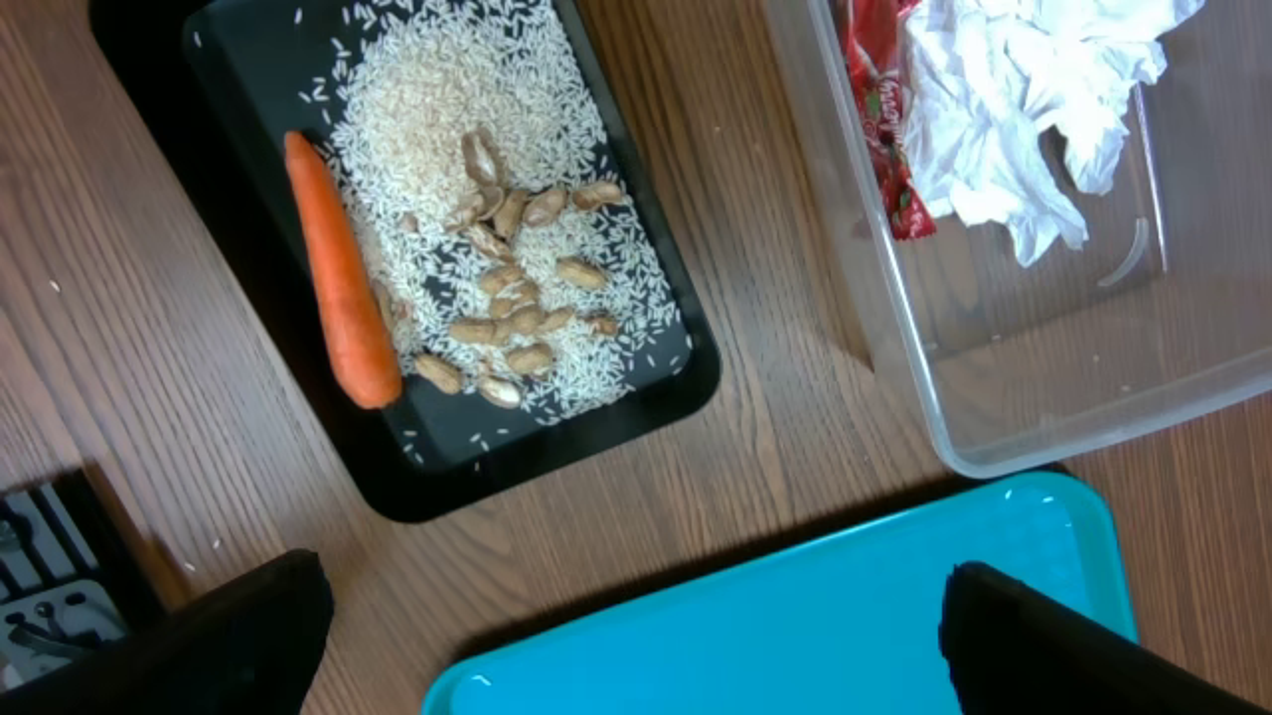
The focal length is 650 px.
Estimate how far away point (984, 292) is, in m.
0.34
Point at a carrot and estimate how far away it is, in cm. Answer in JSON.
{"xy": [360, 346], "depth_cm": 30.9}
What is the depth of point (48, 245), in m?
0.32
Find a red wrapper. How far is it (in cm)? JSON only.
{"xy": [881, 62], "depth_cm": 27.1}
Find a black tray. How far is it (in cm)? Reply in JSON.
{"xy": [219, 138], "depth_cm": 30.0}
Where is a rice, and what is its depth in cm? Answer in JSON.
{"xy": [466, 68], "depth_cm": 29.7}
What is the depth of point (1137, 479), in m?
0.37
